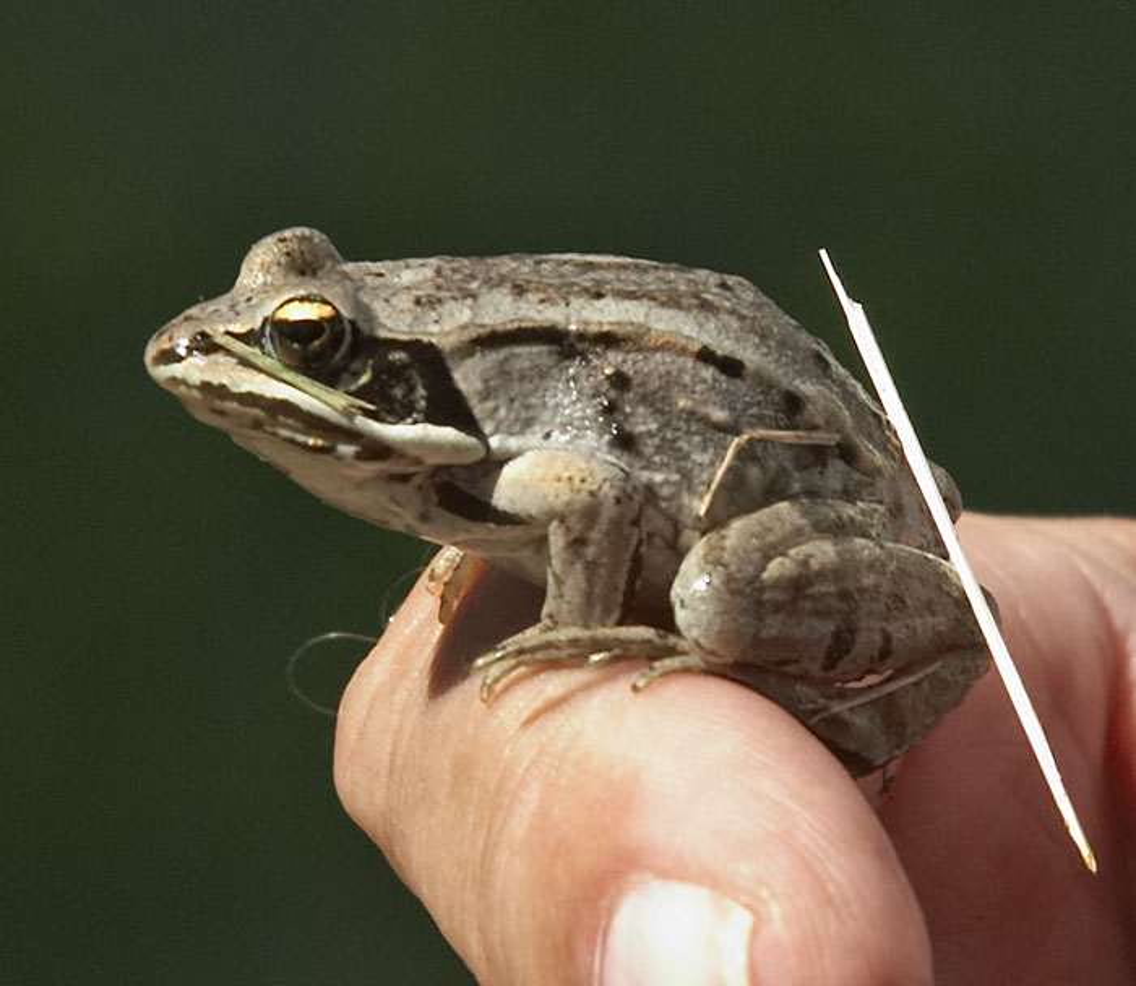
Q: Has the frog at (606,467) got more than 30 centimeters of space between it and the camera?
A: No.
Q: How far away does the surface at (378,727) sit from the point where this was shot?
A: Somewhere near 13.8 centimeters.
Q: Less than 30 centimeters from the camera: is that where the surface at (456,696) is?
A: Yes.
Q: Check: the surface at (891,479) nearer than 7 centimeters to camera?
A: No.
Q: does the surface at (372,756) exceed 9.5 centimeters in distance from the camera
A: Yes.
